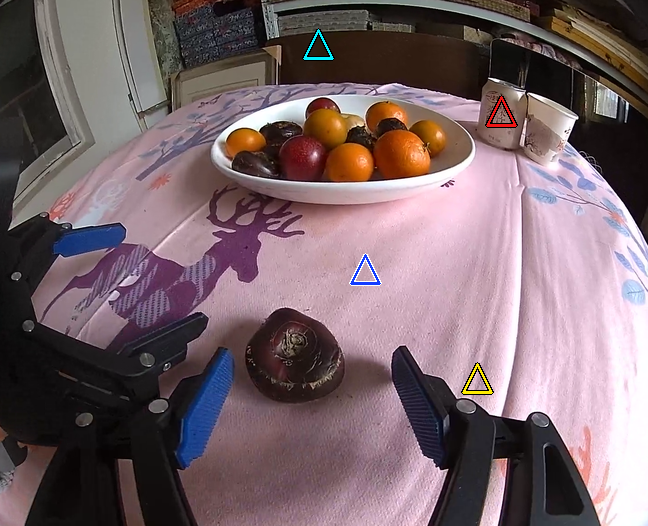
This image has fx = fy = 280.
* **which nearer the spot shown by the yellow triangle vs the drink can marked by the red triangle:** the spot shown by the yellow triangle
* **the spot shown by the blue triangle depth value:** 164 millimeters
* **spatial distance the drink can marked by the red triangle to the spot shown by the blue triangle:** 291 millimeters
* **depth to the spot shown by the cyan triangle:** 902 millimeters
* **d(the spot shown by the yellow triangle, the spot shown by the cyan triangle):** 1257 millimeters
